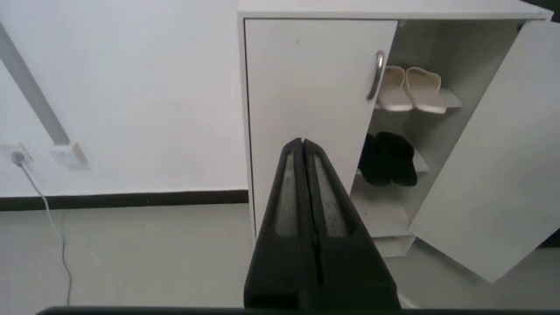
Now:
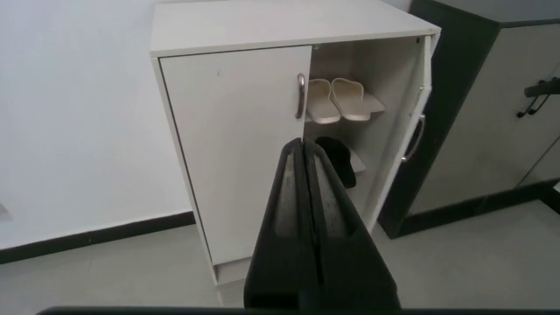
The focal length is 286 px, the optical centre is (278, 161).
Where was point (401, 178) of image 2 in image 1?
hidden
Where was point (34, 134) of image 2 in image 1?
[117, 94]
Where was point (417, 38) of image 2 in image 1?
[519, 25]
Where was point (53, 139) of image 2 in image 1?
[132, 101]
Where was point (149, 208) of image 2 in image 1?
[203, 180]
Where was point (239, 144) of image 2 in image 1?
[305, 120]
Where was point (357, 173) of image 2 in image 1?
[419, 173]
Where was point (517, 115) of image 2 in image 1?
out of view
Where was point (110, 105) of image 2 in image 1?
[185, 74]
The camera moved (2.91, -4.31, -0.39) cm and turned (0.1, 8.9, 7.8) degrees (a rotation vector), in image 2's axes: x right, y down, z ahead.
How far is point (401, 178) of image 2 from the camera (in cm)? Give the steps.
Same point in image 1: hidden, so can't triangulate
Depth by eye ≈ 85.9 cm
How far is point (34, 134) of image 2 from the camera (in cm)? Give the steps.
Same point in image 1: (117, 94)
Lens distortion: small
Corrected for the turn = (117, 94) rotated by (-0.1, -8.9, -7.8) degrees = (44, 115)
Shift in y = 115 - 134 = -19 px
Pixels from centre = 115 - 161 = -46 px
Depth = (focal length * move down - pixels from centre * move ahead) / shift = (286 * (-4.31) - (-46) * (-0.39)) / (-19) = (-1232.66 - 17.94) / (-19) = -1250.6 / (-19) = 65.8 cm
